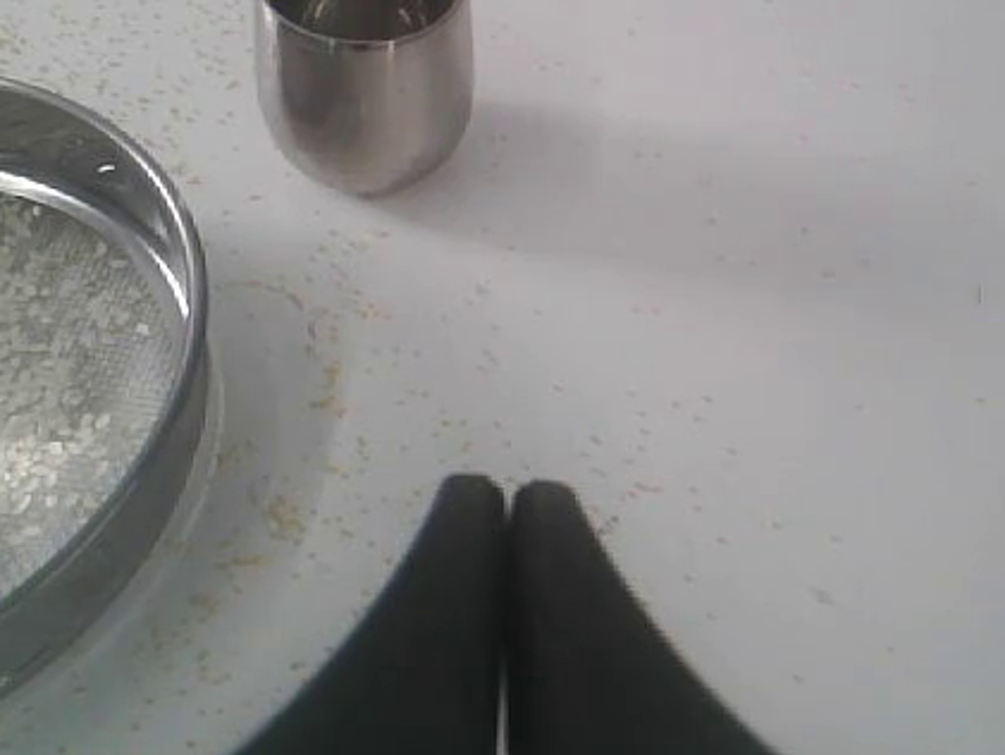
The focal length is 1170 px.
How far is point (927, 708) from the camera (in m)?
0.311
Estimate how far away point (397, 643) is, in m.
0.084
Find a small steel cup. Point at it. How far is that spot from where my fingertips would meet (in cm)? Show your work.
Where the fingertips would meet: at (502, 565), depth ≈ 12.0 cm
Small steel cup: at (349, 125), depth ≈ 37.7 cm
Ahead = object depth - fingertip depth = 37.7 - 12.0 = 25.7 cm
Right of the fingertips ≈ -5.0 cm
Down from the fingertips ≈ -7.3 cm
Distance = √(ahead² + right² + down²) = √(25.7² + (-5.0)² + (-7.3)²) = 27.2 cm
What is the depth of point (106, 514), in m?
0.285
